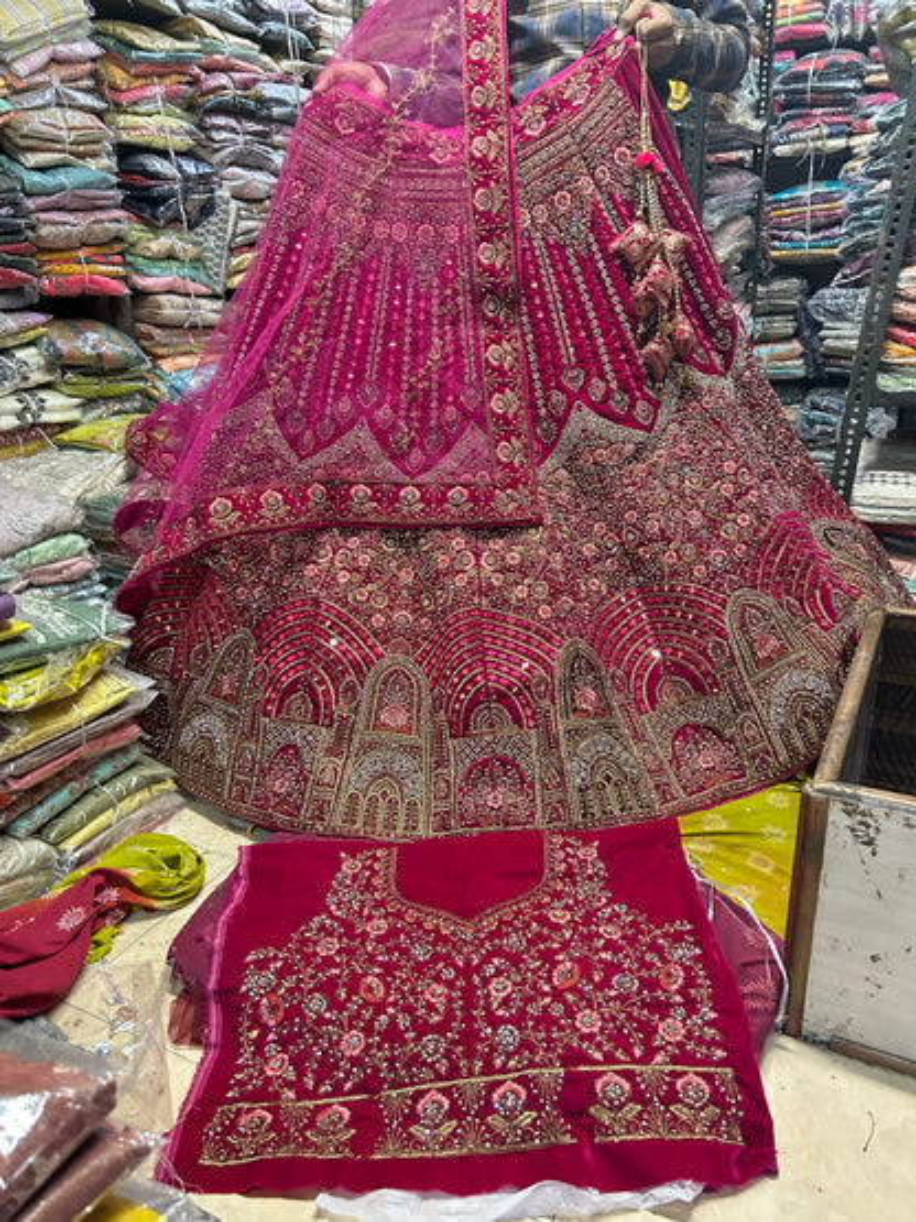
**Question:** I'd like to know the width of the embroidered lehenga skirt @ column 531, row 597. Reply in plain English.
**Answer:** Roughly 3.4 ft.

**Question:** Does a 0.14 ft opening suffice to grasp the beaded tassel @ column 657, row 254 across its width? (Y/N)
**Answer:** N

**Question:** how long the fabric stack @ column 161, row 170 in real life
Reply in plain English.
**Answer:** Approximately 2.0 ft.

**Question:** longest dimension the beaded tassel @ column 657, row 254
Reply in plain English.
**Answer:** around 1.4 ft

